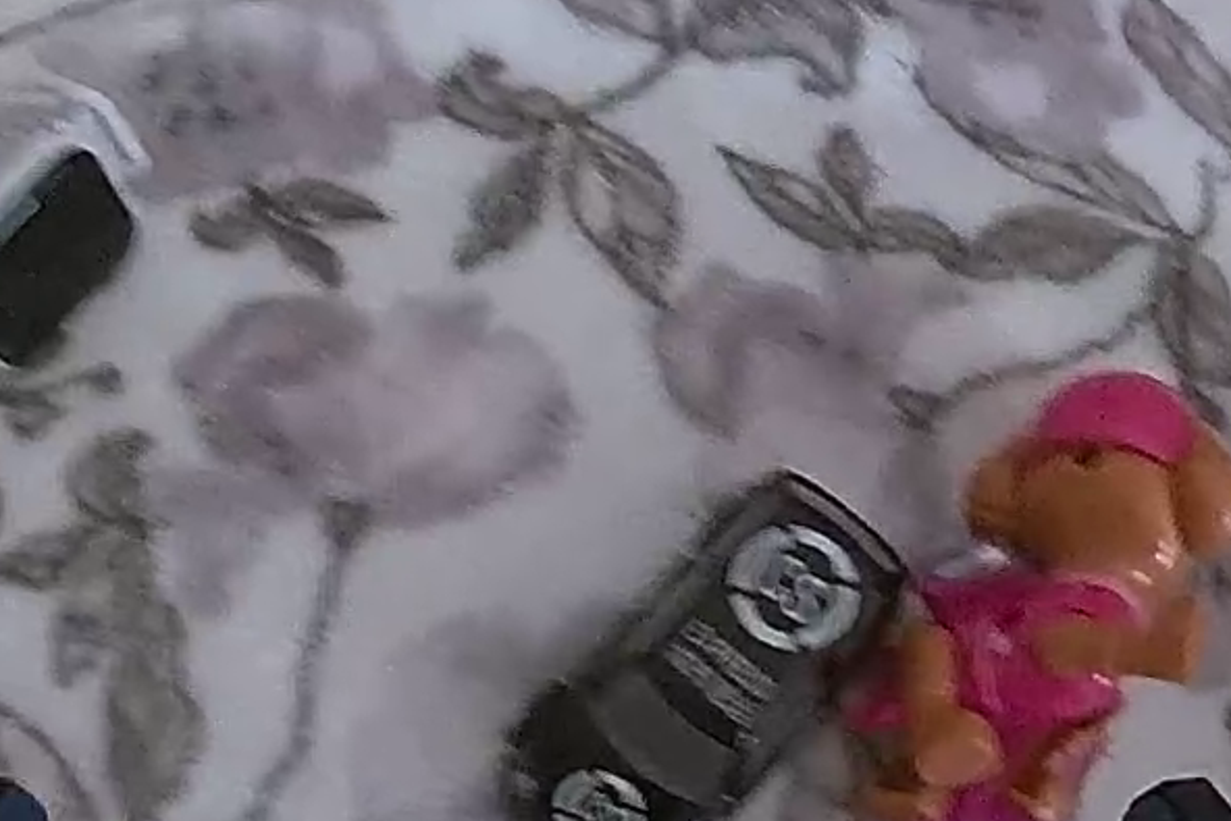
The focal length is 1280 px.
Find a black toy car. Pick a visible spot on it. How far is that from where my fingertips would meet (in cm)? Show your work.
Where the fingertips would meet: at (572, 758), depth: about 13.1 cm
Black toy car: at (701, 709), depth: about 17.9 cm
Forward = object depth - fingertip depth = 17.9 - 13.1 = 4.8 cm
Right of the fingertips: about 1.8 cm
Down from the fingertips: about 0.6 cm
Straight-line distance = sqrt(forward^2 + right^2 + down^2) = sqrt(4.8^2 + 1.8^2 + 0.6^2) = 5.2 cm
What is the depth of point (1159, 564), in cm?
18.4
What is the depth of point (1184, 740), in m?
0.205
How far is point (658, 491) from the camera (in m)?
0.218
